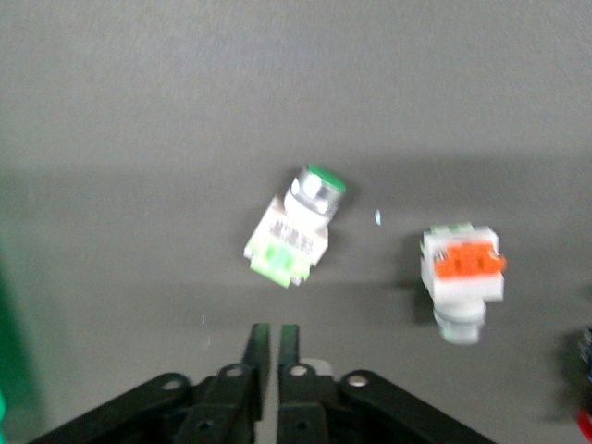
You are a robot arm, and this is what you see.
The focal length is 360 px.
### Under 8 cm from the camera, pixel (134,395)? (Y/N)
N

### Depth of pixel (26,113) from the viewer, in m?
Close to 0.206 m.

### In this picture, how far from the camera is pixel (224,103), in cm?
About 19.7 cm from the camera.

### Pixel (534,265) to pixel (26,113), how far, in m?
~0.314 m

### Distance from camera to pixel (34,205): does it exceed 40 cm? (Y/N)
N

